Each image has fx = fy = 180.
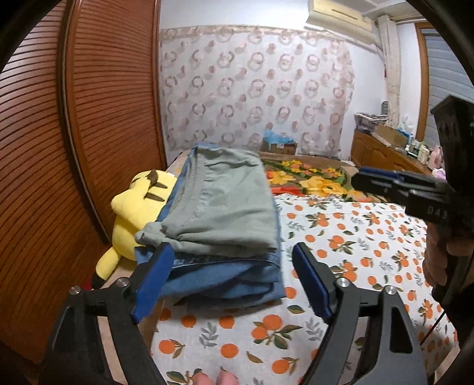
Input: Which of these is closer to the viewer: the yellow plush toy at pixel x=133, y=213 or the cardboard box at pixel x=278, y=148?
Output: The yellow plush toy
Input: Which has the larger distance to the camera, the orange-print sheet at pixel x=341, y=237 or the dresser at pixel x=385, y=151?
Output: The dresser
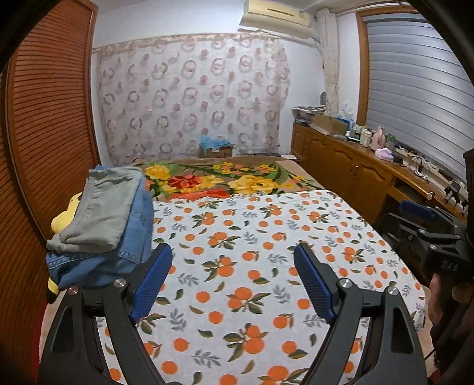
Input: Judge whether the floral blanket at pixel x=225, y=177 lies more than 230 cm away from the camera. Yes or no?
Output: No
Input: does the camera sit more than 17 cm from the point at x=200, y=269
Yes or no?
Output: Yes
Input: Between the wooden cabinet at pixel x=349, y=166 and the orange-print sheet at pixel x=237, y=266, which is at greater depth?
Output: The wooden cabinet
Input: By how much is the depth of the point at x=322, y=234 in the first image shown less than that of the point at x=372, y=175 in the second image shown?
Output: 81 cm
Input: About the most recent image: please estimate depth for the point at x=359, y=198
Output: ~128 cm
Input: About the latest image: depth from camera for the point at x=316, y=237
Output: ~35 cm
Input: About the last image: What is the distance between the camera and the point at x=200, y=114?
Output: ~188 cm
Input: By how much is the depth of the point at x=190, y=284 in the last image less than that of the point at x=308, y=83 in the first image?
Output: 134 cm
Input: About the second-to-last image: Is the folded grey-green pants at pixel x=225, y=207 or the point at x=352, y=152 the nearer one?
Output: The folded grey-green pants at pixel x=225, y=207
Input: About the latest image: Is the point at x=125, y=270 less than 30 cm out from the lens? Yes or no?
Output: Yes
